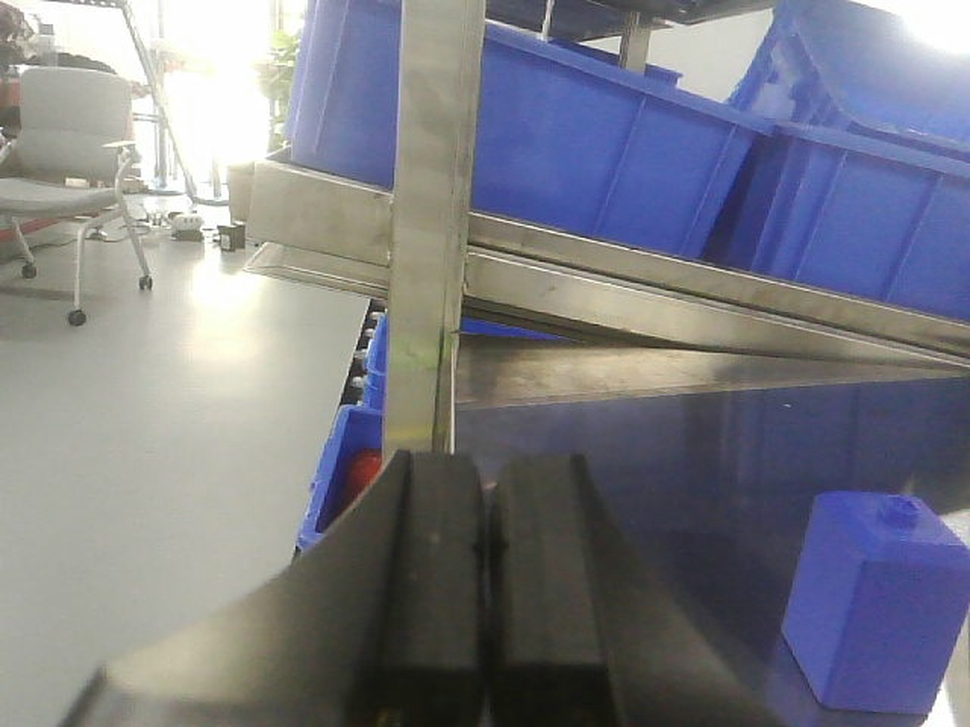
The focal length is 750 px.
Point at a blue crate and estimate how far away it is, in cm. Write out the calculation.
Pixel: (846, 212)
Edges: (837, 289), (871, 140)
Size in the image = √((871 - 837)² + (289 - 140)²) = 153 px
True size ≈ 14.1 cm
Distance = focal length · true size / size in the image = 750 · 14.1 / 153 = 69.1 cm
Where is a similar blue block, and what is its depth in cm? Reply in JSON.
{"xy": [881, 591], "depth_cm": 27.0}
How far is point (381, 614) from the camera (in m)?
0.08
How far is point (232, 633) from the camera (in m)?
0.07
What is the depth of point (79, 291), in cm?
249.8
